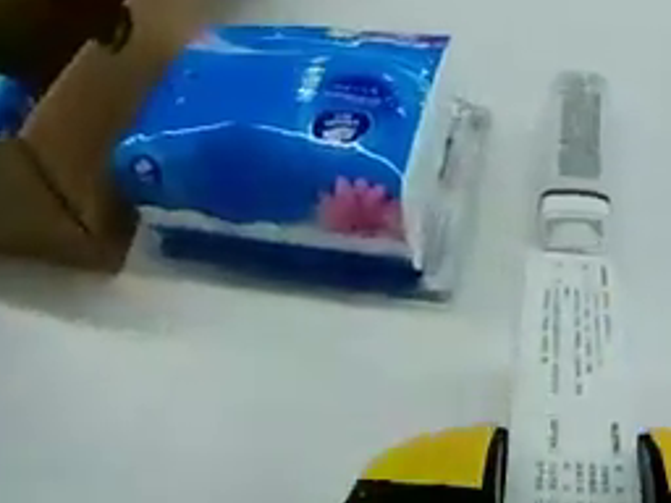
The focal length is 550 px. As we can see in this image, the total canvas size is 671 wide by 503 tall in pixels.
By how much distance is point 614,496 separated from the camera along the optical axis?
8.5 centimetres

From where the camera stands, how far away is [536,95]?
11.11 inches

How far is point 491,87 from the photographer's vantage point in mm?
294

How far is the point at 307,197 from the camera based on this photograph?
20.0 cm

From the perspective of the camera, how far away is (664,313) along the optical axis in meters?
0.194

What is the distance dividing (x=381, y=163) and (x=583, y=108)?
0.104 metres

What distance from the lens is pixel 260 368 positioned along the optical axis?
22.5 cm

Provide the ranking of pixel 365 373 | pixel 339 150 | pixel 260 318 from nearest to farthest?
pixel 339 150
pixel 365 373
pixel 260 318

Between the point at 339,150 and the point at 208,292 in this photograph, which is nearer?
the point at 339,150

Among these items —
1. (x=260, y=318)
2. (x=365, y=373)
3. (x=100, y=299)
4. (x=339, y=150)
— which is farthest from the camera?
(x=100, y=299)

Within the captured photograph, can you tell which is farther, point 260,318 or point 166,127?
point 260,318

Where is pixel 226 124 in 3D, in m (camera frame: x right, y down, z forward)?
(-0.044, -0.046, 0.208)

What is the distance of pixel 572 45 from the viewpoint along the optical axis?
0.304 metres

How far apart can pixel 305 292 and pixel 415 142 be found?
0.085 meters

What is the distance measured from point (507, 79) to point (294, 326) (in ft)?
0.600

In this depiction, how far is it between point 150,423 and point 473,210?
17.4 cm

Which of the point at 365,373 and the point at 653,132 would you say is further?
the point at 653,132

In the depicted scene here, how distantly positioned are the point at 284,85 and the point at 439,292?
0.104m

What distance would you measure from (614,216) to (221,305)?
0.599ft

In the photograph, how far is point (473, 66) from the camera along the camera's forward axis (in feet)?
1.008

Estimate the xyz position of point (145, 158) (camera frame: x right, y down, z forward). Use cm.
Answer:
(-8.0, -3.4, 21.6)

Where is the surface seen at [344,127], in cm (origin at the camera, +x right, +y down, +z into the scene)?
(0.2, -4.4, 19.5)

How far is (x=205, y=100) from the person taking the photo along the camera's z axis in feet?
0.720
